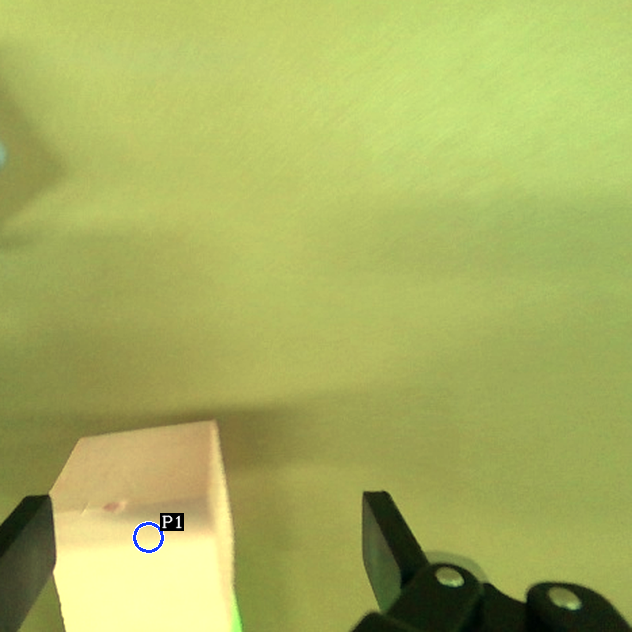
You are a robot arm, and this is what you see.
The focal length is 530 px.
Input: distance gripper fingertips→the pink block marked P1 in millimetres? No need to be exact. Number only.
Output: 24
